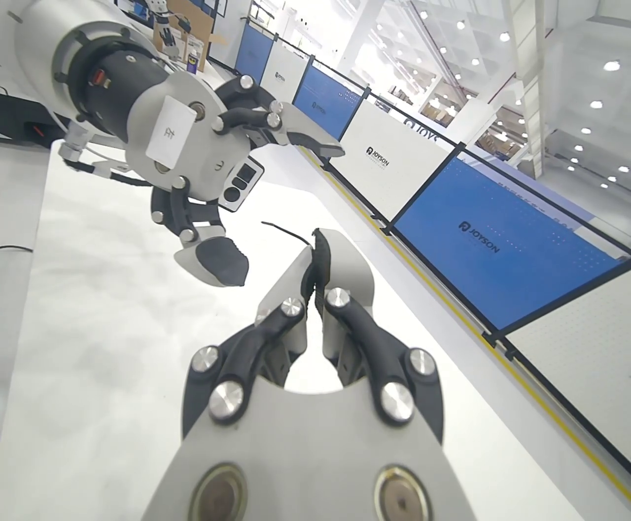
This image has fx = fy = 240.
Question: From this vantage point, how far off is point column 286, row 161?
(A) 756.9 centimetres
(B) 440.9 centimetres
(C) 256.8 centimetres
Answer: C

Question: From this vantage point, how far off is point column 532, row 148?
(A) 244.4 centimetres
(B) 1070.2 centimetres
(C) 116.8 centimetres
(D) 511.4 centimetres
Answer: D

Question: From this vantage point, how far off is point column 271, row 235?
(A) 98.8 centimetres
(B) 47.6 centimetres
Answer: B

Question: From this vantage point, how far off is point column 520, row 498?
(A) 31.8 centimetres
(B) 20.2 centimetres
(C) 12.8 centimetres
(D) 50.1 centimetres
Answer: A

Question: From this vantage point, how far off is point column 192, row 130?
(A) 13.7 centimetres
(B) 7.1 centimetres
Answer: A

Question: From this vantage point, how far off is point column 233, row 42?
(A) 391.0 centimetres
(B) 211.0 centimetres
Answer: A

